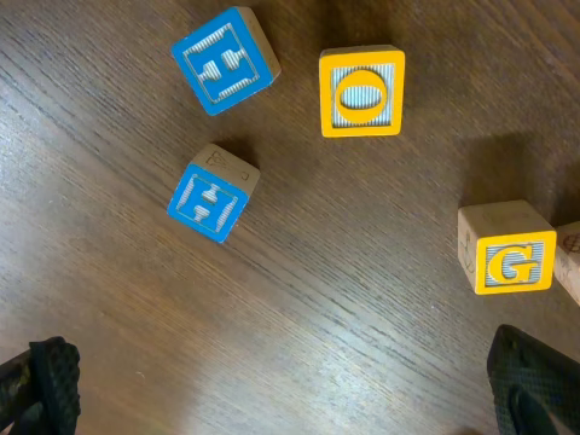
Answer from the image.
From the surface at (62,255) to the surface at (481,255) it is 23.3 centimetres.
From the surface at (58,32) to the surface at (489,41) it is 18.9 centimetres.
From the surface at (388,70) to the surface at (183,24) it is 9.3 centimetres.
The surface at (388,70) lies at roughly 14.1 centimetres from the camera.
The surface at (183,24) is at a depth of 17.0 centimetres.
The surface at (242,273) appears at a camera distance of 22.8 centimetres.
